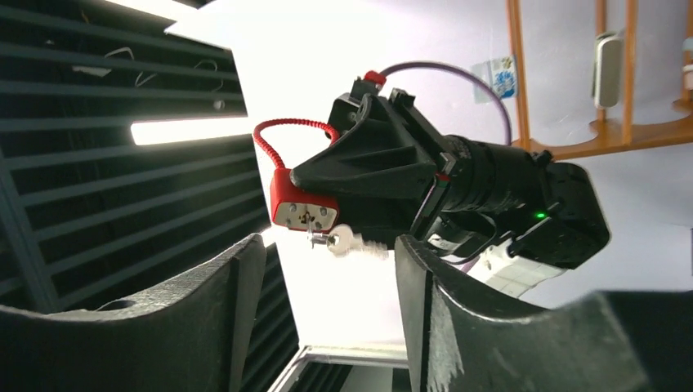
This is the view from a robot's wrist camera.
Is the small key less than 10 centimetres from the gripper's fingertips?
yes
